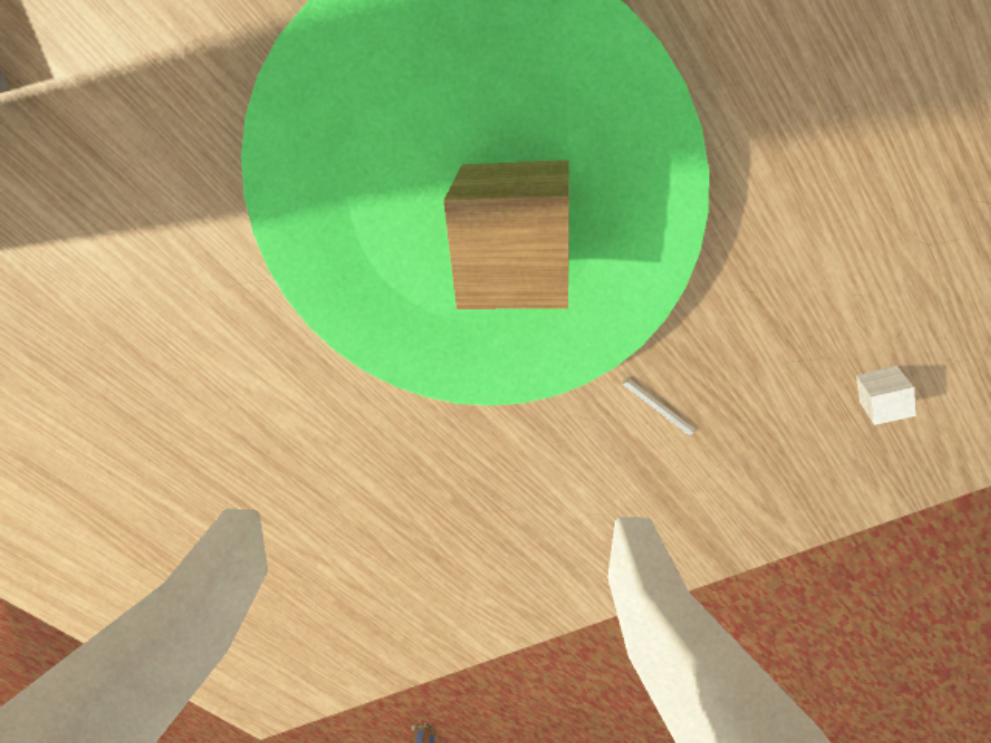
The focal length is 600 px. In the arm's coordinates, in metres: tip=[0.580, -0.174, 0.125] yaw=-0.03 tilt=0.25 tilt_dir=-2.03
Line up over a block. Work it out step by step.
Block: pixel (886, 395)
Where the gripper would land: (505, 248)
Gap right in the image ≈ 0.231 m
Gap up in the image ≈ -0.094 m
Image right, in the arm's axes = (cos(yaw), sin(yaw)) = (cos(-0.03), sin(-0.03)) = (1.000, -0.030)
Image up, in the arm's axes = (-sin(yaw), cos(yaw)) = (0.030, 1.000)
Move = gap right · image right + gap up · image up = 0.231 · (1.000, -0.030) + (-0.094) · (0.030, 1.000) = (0.228, -0.101) m
New position = tip + move = (0.580, -0.174) + (0.228, -0.101) = (0.808, -0.275) m
Length of the move = √(0.228² + (-0.101)²) = 0.249 m
Already lined up (within 0.02 m)? 0.249 ≥ 0.02, so no
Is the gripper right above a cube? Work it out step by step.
Cube: pixel (510, 236)
Where the gripper would land: (505, 248)
Gap right in the image ≈ 0.002 m
Gap up in the image ≈ 0.007 m
Image right, in the arm's axes = (cos(yaw), sin(yaw)) = (cos(-0.03), sin(-0.03)) = (1.000, -0.030)
Image up, in the arm's axes = (-sin(yaw), cos(yaw)) = (0.030, 1.000)
Move = gap right · image right + gap up · image up = 0.002 · (1.000, -0.030) + 0.007 · (0.030, 1.000) = (0.002, 0.007) m
New position = tip + move = (0.580, -0.174) + (0.002, 0.007) = (0.582, -0.167) m
Length of the move = √(0.002² + 0.007²) = 0.007 m
Lined up (within 0.02 m)? 0.007 < 0.02, so yes
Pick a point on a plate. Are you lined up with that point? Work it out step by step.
Plate: pixel (434, 107)
Where the gripper would land: (505, 248)
Gap right in the image ≈ -0.045 m
Gap up in the image ≈ 0.050 m
Image right, in the arm's axes = (cos(yaw), sin(yaw)) = (cos(-0.03), sin(-0.03)) = (1.000, -0.030)
Image up, in the arm's axes = (-sin(yaw), cos(yaw)) = (0.030, 1.000)
Move = gap right · image right + gap up · image up = -0.045 · (1.000, -0.030) + 0.050 · (0.030, 1.000) = (-0.043, 0.051) m
New position = tip + move = (0.580, -0.174) + (-0.043, 0.051) = (0.537, -0.123) m
Length of the move = √((-0.043)² + 0.051²) = 0.067 m
Lined up (within 0.02 m)? 0.067 ≥ 0.02, so no
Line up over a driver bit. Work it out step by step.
Driver bit: pixel (658, 406)
Where the gripper would land: (505, 248)
Gap right in the image ≈ 0.104 m
Gap up in the image ≈ -0.130 m
Image right, in the arm's axes = (cos(yaw), sin(yaw)) = (cos(-0.03), sin(-0.03)) = (1.000, -0.030)
Image up, in the arm's axes = (-sin(yaw), cos(yaw)) = (0.030, 1.000)
Move = gap right · image right + gap up · image up = 0.104 · (1.000, -0.030) + (-0.130) · (0.030, 1.000) = (0.100, -0.133) m
New position = tip + move = (0.580, -0.174) + (0.100, -0.133) = (0.680, -0.307) m
Length of the move = √(0.100² + (-0.133)²) = 0.166 m
Already lined up (within 0.02 m)? 0.166 ≥ 0.02, so no
